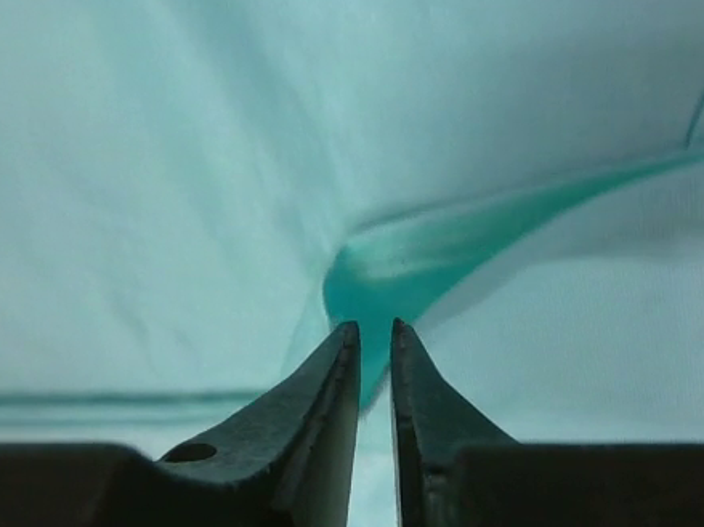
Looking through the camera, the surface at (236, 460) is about 73 mm away.
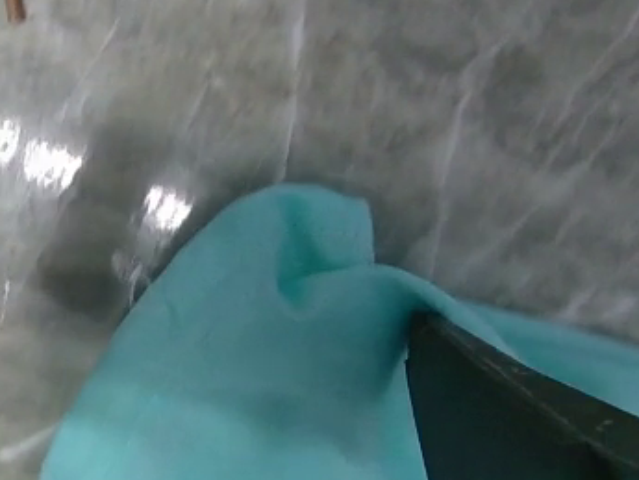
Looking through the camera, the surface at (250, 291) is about 154 mm away.
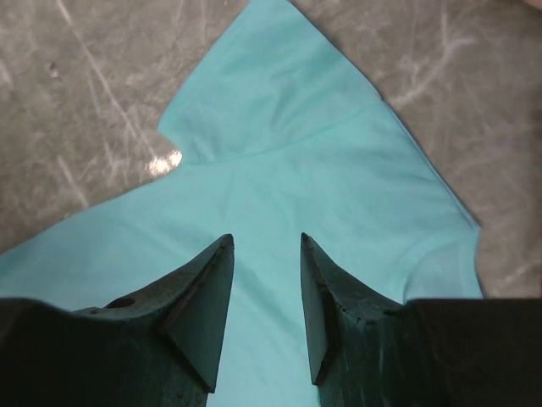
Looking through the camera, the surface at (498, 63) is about 246 mm away.
